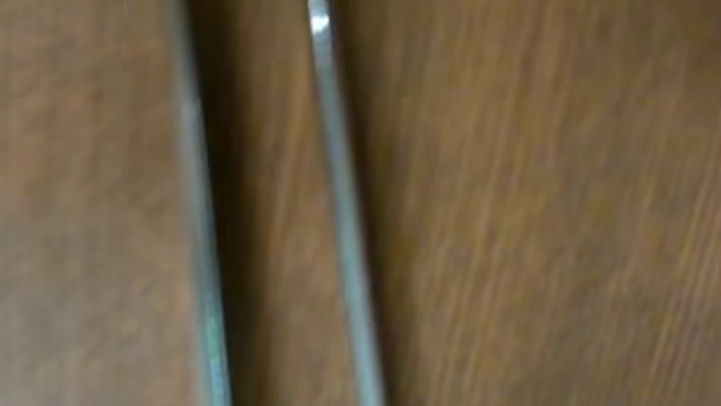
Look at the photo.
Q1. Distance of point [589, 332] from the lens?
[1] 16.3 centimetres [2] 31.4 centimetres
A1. [1]

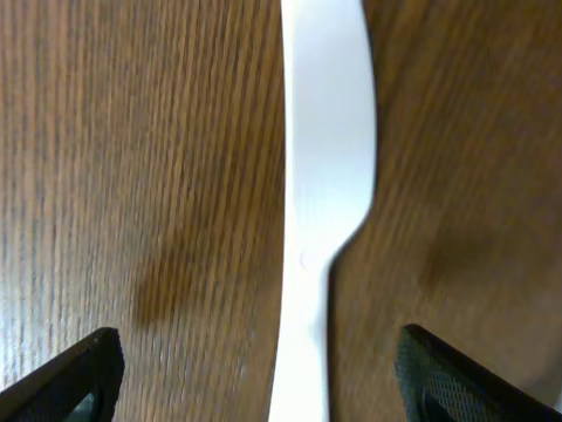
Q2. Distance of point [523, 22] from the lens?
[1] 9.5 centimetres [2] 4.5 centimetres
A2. [1]

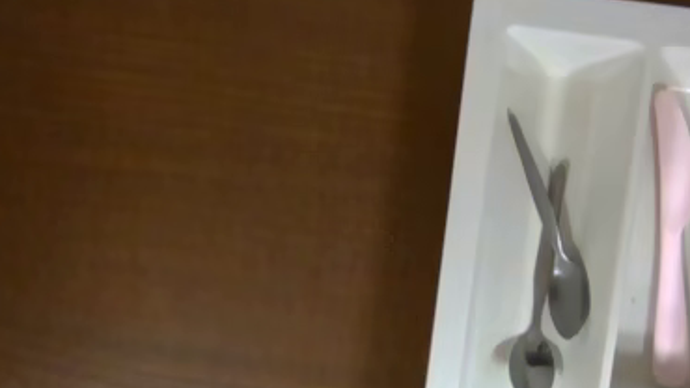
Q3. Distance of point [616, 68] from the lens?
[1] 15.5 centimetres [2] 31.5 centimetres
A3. [2]

